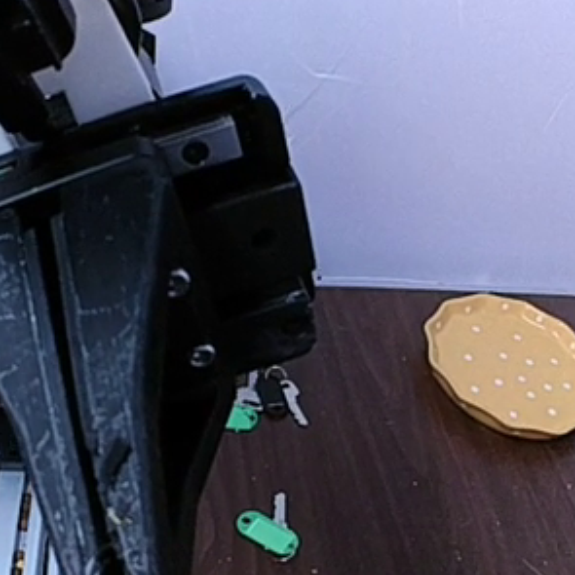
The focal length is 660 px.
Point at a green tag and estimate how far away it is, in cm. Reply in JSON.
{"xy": [279, 538], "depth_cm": 46.6}
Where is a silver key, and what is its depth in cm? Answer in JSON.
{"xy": [287, 386], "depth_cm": 58.1}
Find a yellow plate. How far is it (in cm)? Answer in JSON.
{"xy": [507, 361], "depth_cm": 61.2}
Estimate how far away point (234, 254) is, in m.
0.149
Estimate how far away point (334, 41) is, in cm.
58.8
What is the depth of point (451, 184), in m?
0.695
